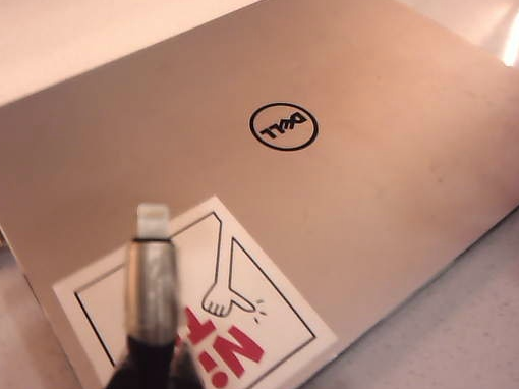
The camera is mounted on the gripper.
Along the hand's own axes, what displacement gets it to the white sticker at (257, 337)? Right 1 in, then down 3 in, then forward 3 in.
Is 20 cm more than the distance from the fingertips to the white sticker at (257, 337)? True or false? True.
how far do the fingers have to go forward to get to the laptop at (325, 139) 7 in.
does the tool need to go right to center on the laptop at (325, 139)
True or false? True.
